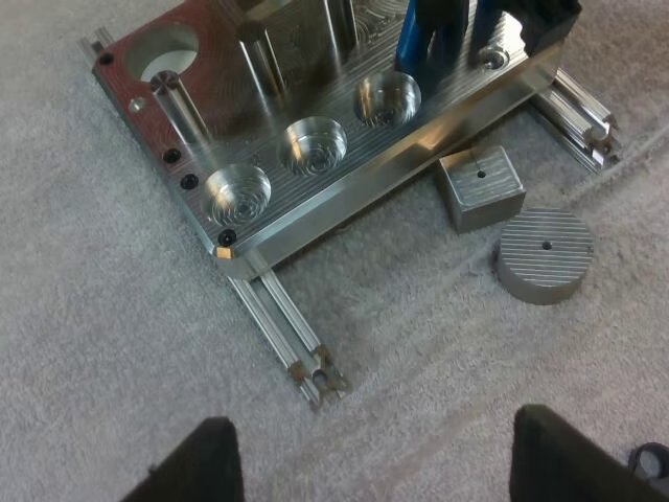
Operator: Estimate the camera-relative 3D coordinates of the round ribbed metal disc. Units: cm. Axes: x right, y down, z forward.
Robot: [11.0, -0.7, 35.2]
